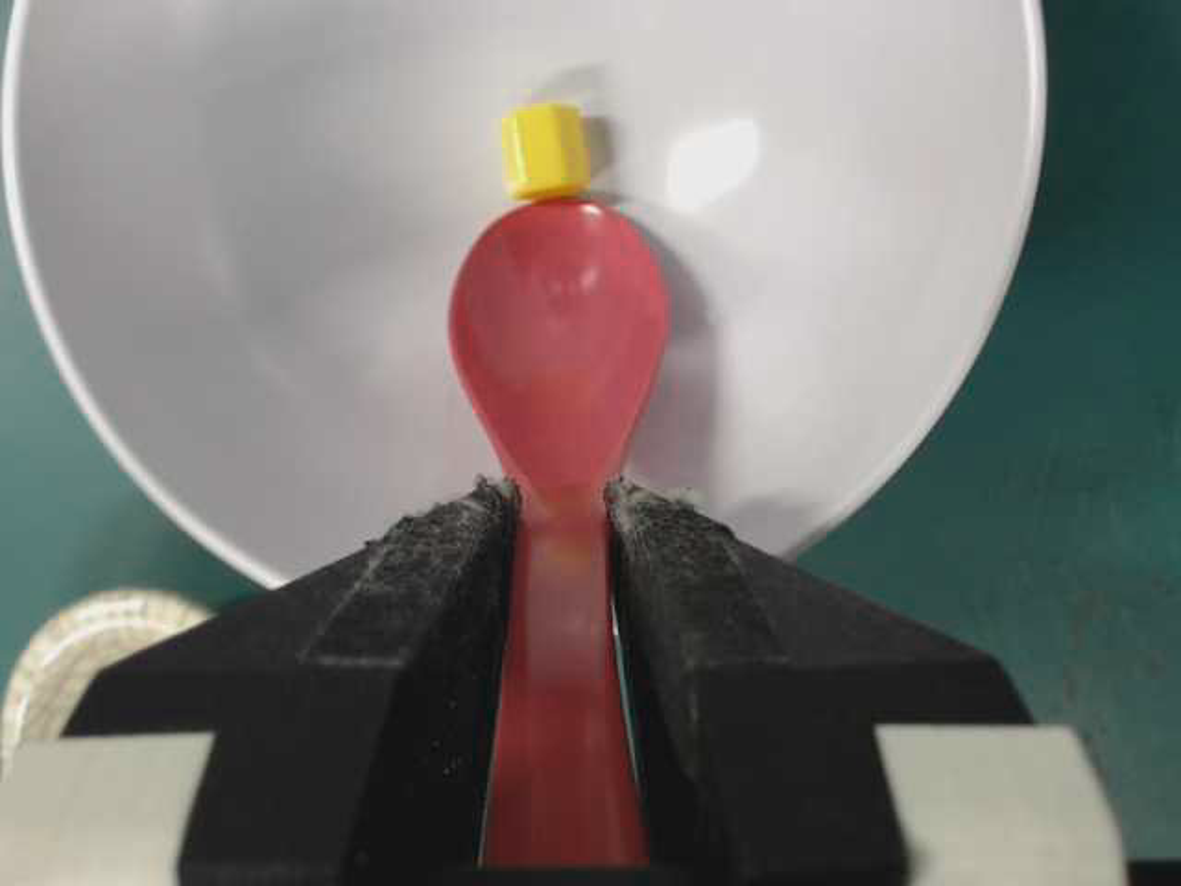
Give a pixel on the yellow hexagonal prism block, and its distance along the optical axis in cm. x=547, y=148, 21 cm
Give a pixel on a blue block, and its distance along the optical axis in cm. I don't see a blue block.
